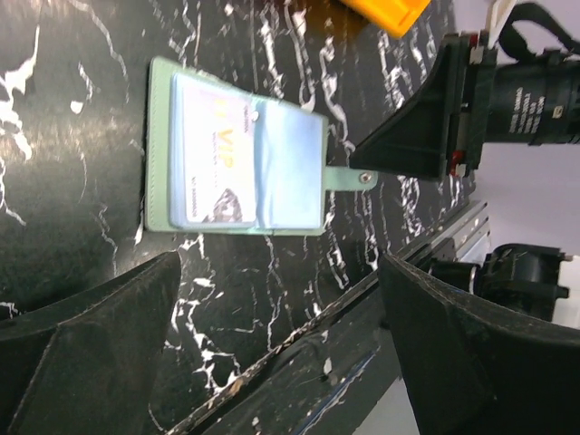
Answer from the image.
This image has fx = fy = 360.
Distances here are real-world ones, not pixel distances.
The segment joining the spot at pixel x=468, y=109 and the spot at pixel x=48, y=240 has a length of 0.271 metres.
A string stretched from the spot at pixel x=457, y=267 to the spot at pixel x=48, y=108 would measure 0.448 metres.
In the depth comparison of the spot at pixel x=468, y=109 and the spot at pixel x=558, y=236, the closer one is the spot at pixel x=468, y=109.
